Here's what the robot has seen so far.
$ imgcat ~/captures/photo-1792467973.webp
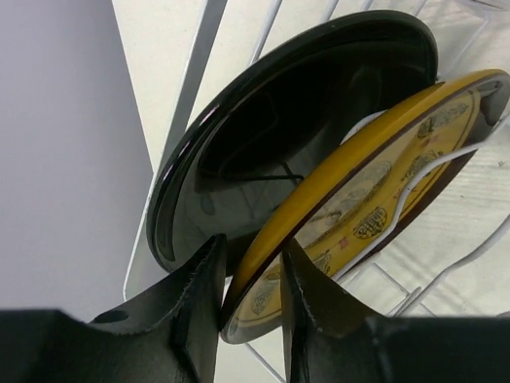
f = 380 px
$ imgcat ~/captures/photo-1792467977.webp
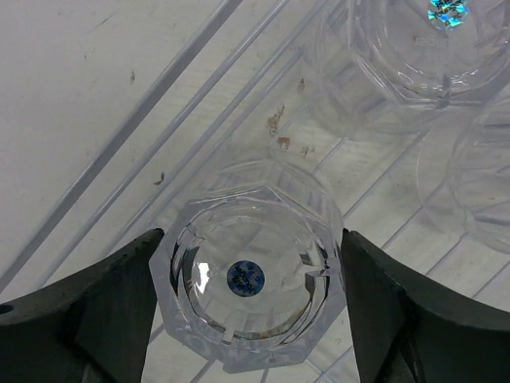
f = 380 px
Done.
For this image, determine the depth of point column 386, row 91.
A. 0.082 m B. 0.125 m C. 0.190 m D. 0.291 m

B.

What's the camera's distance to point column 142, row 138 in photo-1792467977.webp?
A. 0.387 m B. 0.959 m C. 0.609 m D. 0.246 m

D.

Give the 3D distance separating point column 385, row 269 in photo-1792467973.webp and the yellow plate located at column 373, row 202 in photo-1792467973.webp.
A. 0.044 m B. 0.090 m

B.

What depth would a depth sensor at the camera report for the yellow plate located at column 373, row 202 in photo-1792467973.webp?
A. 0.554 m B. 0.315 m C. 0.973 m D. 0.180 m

D.

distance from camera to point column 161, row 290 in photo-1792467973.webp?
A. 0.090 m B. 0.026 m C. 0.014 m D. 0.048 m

A.

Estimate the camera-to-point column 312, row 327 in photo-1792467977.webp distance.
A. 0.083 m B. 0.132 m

B.

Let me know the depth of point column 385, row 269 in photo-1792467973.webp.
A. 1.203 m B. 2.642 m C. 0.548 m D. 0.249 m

D.

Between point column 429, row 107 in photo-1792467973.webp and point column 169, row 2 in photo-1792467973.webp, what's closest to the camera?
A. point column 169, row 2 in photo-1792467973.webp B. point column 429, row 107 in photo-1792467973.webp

B.

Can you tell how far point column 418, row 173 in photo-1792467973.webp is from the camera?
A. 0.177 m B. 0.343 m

A.

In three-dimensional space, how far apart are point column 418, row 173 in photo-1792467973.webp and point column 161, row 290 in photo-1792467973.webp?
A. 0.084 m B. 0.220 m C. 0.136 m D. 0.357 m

C.

